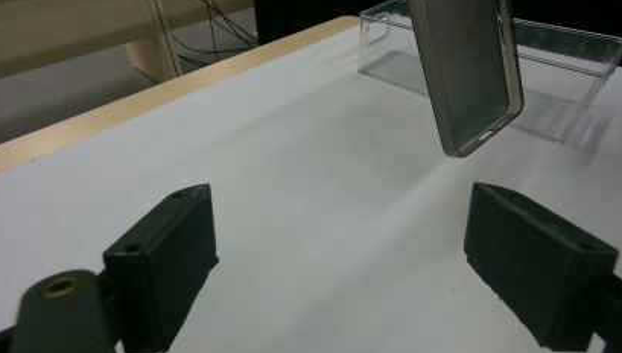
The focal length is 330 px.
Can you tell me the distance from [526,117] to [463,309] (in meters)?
0.239

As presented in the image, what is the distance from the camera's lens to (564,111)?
0.327m

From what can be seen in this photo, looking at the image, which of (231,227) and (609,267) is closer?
(609,267)

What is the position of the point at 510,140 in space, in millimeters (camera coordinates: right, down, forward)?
(202, -36, 330)

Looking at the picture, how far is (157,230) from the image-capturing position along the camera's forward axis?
71 millimetres

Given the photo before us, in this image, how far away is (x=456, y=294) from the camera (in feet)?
0.685

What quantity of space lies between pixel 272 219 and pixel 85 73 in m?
2.249

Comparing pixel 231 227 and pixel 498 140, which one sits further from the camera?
pixel 498 140

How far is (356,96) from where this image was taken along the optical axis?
401 mm

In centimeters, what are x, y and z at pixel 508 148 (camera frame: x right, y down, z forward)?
(19.5, -2.8, 32.1)

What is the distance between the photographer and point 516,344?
0.185 m

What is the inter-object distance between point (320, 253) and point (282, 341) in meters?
0.065

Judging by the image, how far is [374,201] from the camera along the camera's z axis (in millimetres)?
271

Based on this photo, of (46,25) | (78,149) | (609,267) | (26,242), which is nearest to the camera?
(609,267)

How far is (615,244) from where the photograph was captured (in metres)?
0.235

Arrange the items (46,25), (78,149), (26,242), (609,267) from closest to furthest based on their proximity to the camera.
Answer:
(609,267) < (26,242) < (78,149) < (46,25)

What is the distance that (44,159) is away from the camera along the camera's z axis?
1.038 feet

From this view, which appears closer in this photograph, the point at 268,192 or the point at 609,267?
the point at 609,267

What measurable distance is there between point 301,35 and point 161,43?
125.7 centimetres

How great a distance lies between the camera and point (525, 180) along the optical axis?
28.7 centimetres

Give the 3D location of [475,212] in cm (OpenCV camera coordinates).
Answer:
(4.8, 1.0, 9.5)

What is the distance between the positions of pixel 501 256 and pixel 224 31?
2.317m

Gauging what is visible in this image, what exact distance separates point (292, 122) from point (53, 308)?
1.036 feet
